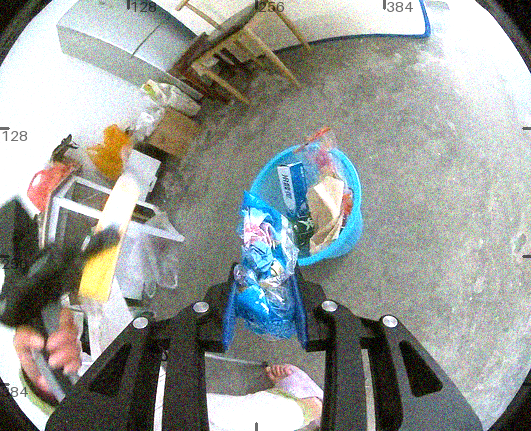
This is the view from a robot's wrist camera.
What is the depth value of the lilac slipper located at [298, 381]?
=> Around 42 cm.
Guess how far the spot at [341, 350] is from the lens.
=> Around 5 cm.
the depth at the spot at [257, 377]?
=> Around 54 cm.
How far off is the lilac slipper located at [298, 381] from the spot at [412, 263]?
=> Around 43 cm.
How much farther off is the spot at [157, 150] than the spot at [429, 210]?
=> Around 106 cm.
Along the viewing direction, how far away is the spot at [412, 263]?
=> Around 37 cm.
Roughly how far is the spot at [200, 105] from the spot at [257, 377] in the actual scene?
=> Around 179 cm.
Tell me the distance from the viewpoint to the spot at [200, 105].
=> Around 144 cm.
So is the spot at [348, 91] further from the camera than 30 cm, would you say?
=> Yep.
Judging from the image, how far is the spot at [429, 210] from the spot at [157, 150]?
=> Around 173 cm.
